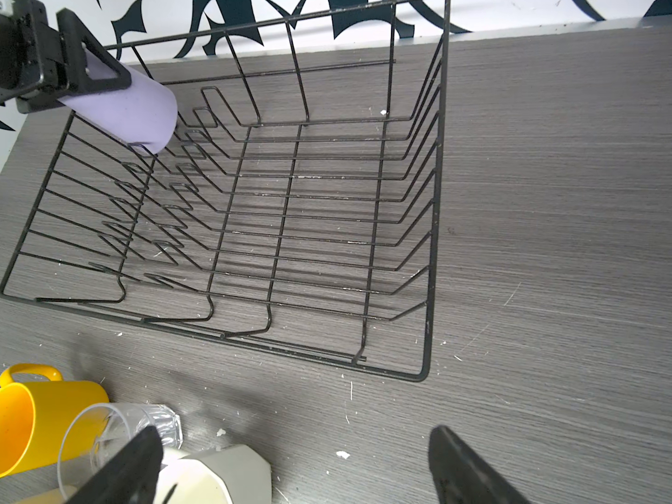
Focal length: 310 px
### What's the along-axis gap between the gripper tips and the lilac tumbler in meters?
0.317 m.

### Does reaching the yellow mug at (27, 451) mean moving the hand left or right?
Left.

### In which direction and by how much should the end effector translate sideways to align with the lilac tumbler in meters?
Left 0.189 m.

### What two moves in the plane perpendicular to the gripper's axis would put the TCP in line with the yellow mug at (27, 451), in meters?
Left 0.259 m, down 0.190 m.

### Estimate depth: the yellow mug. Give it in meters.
0.291 m.

